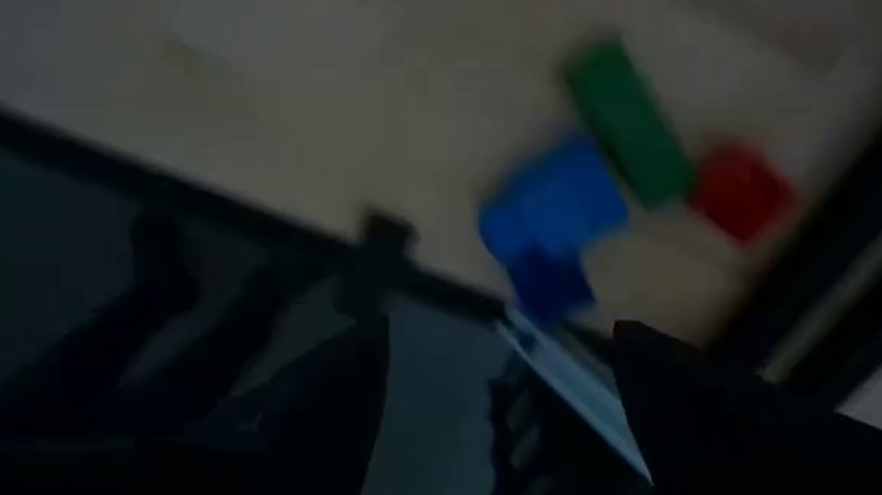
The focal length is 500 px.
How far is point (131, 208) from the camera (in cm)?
23.1
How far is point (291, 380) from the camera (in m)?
0.07
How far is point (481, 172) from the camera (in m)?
0.22
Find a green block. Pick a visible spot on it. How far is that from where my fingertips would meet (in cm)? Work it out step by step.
Where the fingertips would meet: pixel (507, 333), depth ≈ 10.9 cm
Green block: pixel (610, 91), depth ≈ 19.5 cm
Ahead = object depth - fingertip depth = 19.5 - 10.9 = 8.6 cm
Right of the fingertips ≈ 4.8 cm
Down from the fingertips ≈ -8.0 cm
Total distance = √(ahead² + right² + down²) = √(8.6² + 4.8² + (-8.0)²) = 12.7 cm
